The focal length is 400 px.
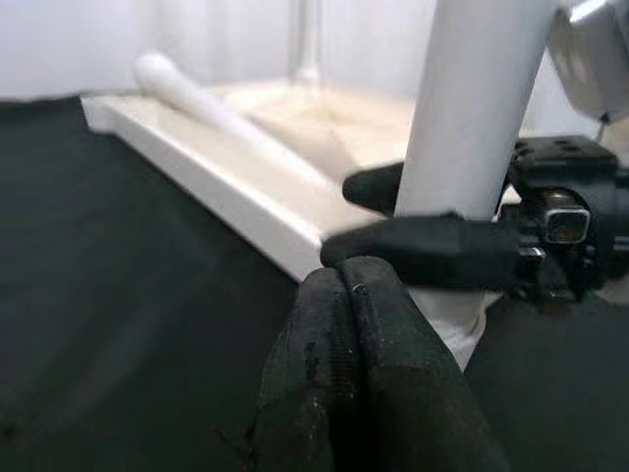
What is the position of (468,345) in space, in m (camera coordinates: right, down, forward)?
(0.070, 0.051, 0.186)

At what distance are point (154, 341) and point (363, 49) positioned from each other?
646mm

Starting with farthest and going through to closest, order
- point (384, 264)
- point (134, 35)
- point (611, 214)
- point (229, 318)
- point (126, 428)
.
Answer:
point (134, 35), point (229, 318), point (126, 428), point (611, 214), point (384, 264)

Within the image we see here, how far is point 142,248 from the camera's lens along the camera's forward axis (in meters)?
0.29

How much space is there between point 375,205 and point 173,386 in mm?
134

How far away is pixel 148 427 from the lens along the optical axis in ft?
0.57

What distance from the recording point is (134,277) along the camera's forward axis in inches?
10.15

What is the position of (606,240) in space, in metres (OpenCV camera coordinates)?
(0.095, 0.002, 0.132)

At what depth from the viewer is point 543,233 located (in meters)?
0.14

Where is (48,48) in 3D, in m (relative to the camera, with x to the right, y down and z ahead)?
(-0.369, -0.256, 0.556)

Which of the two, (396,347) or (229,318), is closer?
(396,347)

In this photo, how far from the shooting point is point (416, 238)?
142 millimetres

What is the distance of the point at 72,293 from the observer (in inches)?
9.47

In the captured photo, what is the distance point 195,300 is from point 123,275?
0.180 feet

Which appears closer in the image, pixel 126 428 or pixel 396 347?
pixel 396 347

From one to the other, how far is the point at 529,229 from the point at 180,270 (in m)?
0.21

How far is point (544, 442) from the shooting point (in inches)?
7.21

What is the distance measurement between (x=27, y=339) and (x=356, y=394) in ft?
0.71

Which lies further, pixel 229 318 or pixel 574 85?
pixel 229 318

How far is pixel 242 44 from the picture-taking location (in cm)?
70.7

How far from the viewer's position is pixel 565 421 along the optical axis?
0.632 feet

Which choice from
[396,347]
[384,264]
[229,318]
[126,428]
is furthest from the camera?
[229,318]

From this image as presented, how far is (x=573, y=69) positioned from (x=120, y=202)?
12.87 inches
